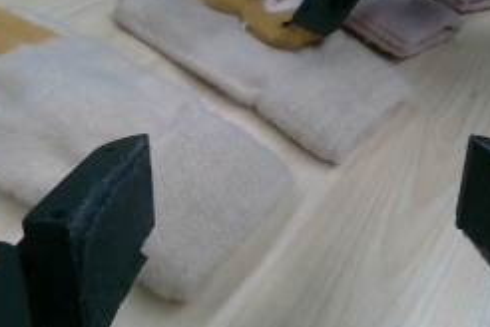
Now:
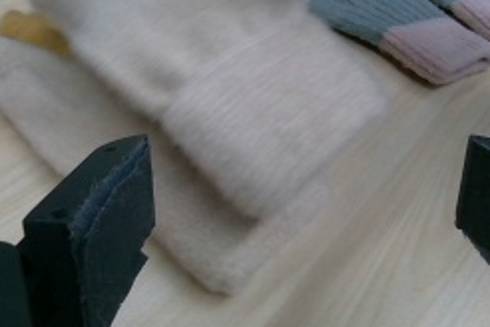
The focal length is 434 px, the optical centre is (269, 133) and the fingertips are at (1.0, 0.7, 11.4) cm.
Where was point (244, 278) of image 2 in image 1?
[198, 282]
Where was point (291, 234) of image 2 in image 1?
[249, 229]
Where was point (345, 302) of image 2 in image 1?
[312, 295]
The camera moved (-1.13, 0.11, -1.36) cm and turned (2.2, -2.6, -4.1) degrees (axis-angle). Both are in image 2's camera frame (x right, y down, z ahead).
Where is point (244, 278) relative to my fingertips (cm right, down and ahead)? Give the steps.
In image 1: (198, 282)
Lens distortion: small
Corrected for the turn = (198, 282) rotated by (-2.2, 2.6, 4.1) degrees = (206, 295)
Shift in x = 206 − 244 = -38 px
Pixels from centre = 206 − 269 = -63 px
Depth = (focal length × move right − pixels from centre × move ahead) ÷ shift = (434 × (-1.13) − (-63) × (-1.36)) ÷ (-38) = (-490.42 − 85.68) ÷ (-38) = -576.1 ÷ (-38) = 15.2 cm
Right of the camera = (x − centre x) × depth ÷ focal length = (244 − 269) × 15.2 ÷ 434 = -0.9 cm
Down from the camera = (y − centre y) × depth ÷ focal length = (278 − 133) × 15.2 ÷ 434 = 5.1 cm
From the fingertips = (right, down, depth) − fingertips = (-0.9, 5.1, 15.2) − (1.0, 0.7, 11.4) = (-1.9, 4.4, 3.8) cm
Between the fingers? no
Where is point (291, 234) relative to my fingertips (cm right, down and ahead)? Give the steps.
In image 1: (249, 229)
Lens distortion: small
Corrected for the turn = (249, 229) rotated by (-2.2, 2.6, 4.1) degrees = (261, 245)
Shift in x = 261 − 291 = -30 px
Pixels from centre = 261 − 269 = -8 px
Depth = (focal length × move right − pixels from centre × move ahead) ÷ shift = (434 × (-1.13) − (-8) × (-1.36)) ÷ (-30) = (-490.42 − 10.88) ÷ (-30) = -501.3 ÷ (-30) = 16.7 cm
Right of the camera = (x − centre x) × depth ÷ focal length = (291 − 269) × 16.7 ÷ 434 = 0.8 cm
Down from the camera = (y − centre y) × depth ÷ focal length = (234 − 133) × 16.7 ÷ 434 = 3.9 cm
From the fingertips = (right, down, depth) − fingertips = (0.8, 3.9, 16.7) − (1.0, 0.7, 11.4) = (-0.2, 3.2, 5.3) cm
Between the fingers? no
